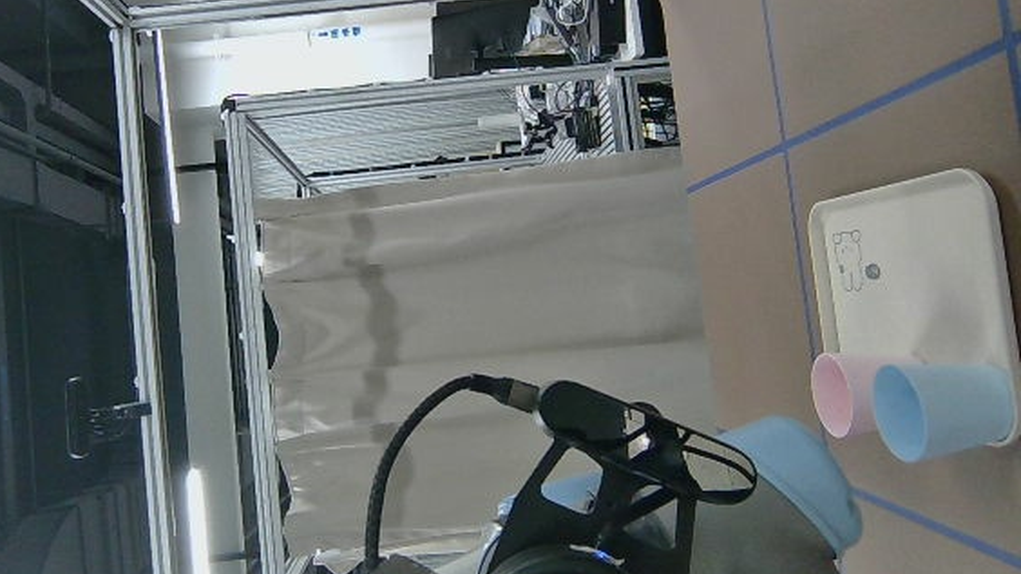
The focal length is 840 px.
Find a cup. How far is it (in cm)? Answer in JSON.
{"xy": [935, 410], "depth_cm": 62.5}
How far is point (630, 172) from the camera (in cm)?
199.1
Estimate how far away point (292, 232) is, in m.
2.002
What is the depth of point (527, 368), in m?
1.972
